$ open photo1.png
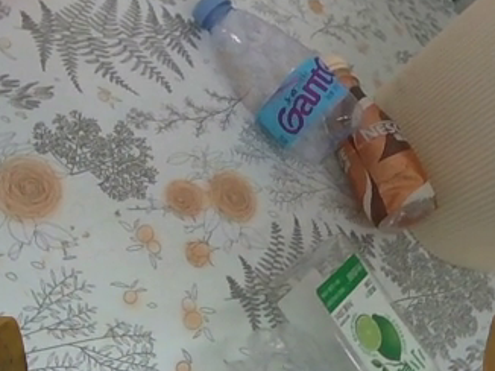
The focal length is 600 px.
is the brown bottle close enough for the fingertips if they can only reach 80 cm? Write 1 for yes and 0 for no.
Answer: 1
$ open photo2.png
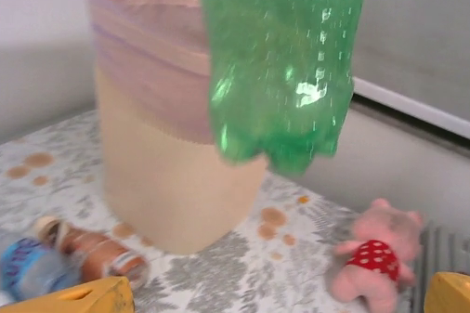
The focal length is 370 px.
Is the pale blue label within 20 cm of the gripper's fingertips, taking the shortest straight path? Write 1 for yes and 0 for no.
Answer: 0
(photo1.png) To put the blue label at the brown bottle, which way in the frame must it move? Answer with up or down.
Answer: down
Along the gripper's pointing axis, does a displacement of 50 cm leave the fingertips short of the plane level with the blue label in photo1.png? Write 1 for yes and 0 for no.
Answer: 0
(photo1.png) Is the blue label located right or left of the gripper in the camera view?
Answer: right
